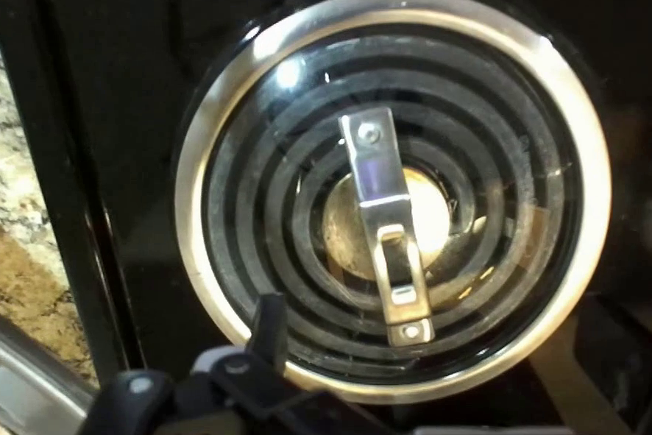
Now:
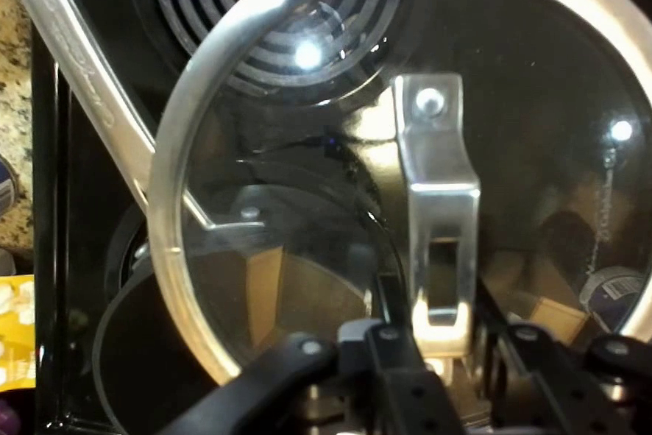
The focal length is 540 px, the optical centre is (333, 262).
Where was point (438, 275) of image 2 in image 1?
moved
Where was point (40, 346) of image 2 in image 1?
out of view
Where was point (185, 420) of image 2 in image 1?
on the gripper
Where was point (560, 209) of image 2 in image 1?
out of view
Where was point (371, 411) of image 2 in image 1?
on the gripper
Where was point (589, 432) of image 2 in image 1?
on the gripper
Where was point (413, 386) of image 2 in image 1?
on the gripper
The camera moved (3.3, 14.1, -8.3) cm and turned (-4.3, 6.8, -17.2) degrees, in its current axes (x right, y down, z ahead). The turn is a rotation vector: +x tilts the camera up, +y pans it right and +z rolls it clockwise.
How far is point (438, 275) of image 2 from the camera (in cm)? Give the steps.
Match in image 1: it moved, so can't triangulate
Depth by eye ≈ 14.2 cm
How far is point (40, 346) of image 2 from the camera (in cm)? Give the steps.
Match in image 1: out of view, so can't triangulate
Depth by eye ≈ 44.3 cm
